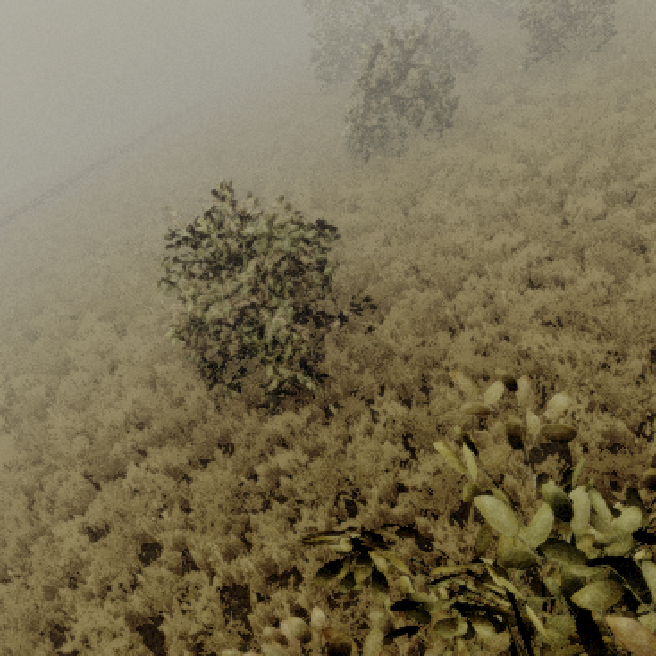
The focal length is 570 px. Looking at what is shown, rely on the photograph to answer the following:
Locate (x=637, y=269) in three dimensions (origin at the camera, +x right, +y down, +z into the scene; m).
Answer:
(4.10, -0.78, 8.12)

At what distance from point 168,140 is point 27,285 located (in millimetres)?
24238

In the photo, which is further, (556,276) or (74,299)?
(74,299)

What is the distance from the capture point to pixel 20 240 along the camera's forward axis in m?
27.3

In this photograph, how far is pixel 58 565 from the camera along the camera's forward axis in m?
6.77

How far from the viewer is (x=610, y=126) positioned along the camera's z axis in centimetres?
1294

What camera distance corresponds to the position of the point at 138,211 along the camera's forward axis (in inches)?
909

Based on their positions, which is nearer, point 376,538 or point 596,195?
point 376,538

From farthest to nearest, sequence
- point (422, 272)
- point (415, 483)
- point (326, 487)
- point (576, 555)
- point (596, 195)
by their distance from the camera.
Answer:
point (596, 195) > point (422, 272) > point (326, 487) > point (415, 483) > point (576, 555)

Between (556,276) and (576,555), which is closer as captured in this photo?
(576,555)

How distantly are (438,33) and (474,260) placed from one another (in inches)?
664

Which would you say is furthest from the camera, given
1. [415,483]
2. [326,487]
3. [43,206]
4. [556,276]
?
[43,206]

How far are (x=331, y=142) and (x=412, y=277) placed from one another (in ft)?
38.3

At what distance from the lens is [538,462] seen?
6246 mm

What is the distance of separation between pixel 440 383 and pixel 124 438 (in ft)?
16.4

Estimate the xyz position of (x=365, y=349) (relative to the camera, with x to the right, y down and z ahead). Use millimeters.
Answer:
(515, 326, 8564)

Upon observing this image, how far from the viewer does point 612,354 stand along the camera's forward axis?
22.4ft

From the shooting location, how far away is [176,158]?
32.0m

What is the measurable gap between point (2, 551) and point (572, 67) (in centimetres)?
1972

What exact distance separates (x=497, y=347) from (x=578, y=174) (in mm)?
4919

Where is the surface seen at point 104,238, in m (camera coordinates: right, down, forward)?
(-8.04, -3.18, 19.84)
